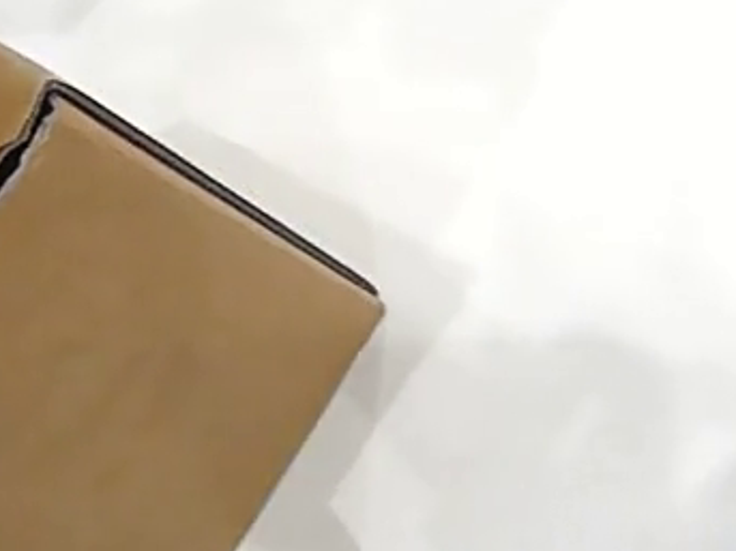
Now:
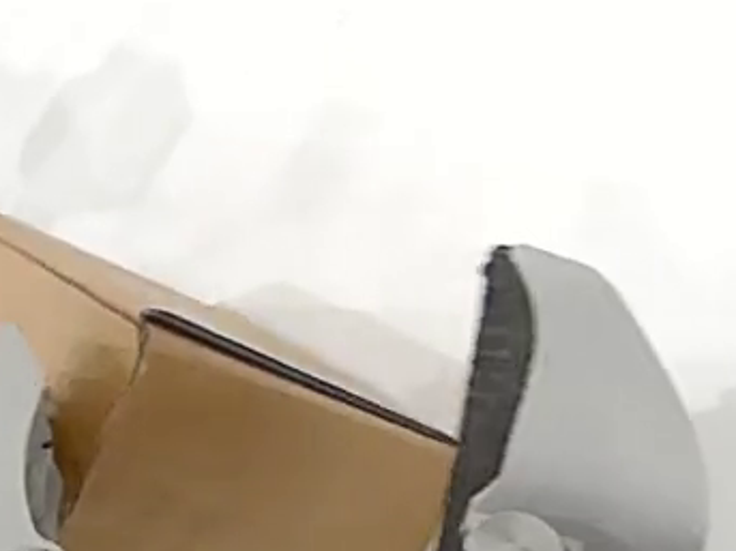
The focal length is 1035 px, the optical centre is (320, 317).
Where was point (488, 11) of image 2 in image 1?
out of view
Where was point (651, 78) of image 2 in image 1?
out of view
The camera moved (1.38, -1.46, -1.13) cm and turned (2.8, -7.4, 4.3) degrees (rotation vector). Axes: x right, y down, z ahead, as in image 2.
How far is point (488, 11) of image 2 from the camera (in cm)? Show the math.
Match in image 1: out of view, so can't triangulate
Estimated depth: about 20.3 cm
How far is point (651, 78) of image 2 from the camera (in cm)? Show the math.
Match in image 1: out of view, so can't triangulate
Estimated depth: about 17.5 cm
